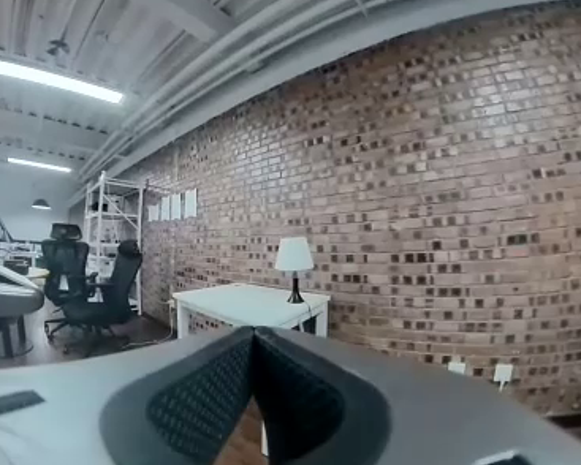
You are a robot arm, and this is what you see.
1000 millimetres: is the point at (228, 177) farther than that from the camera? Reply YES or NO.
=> YES.
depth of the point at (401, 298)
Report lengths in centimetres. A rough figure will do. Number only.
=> 124
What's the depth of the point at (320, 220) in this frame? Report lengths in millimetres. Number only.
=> 1497
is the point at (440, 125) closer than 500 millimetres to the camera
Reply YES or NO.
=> NO.
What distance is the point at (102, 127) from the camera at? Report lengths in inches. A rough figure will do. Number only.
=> 113
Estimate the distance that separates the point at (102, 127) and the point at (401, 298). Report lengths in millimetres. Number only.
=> 4437
